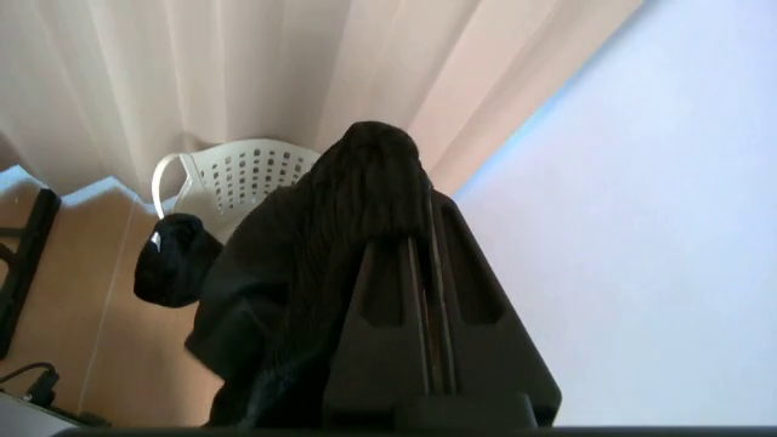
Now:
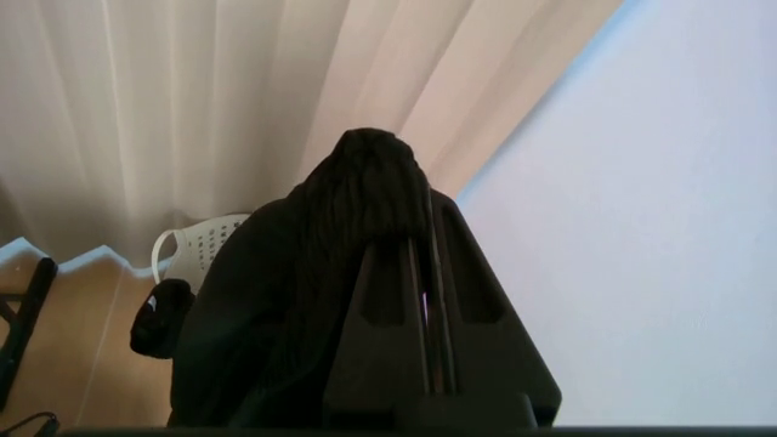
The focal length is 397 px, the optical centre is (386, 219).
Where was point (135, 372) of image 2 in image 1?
[149, 316]
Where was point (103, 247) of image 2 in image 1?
[109, 178]
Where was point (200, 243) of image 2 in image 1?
[216, 173]
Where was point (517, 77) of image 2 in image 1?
out of view
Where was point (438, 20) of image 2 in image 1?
out of view
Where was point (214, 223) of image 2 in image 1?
[230, 150]
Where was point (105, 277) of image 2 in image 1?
[113, 208]
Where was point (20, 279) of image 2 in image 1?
[18, 212]
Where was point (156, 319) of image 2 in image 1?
[162, 262]
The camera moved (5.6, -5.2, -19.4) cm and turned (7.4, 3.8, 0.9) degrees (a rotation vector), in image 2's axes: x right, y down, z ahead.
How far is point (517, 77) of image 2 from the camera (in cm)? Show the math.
Same point in image 1: out of view, so can't triangulate
Depth ≈ 76.1 cm
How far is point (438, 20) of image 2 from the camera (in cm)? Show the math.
Same point in image 1: out of view, so can't triangulate
Depth ≈ 64.8 cm
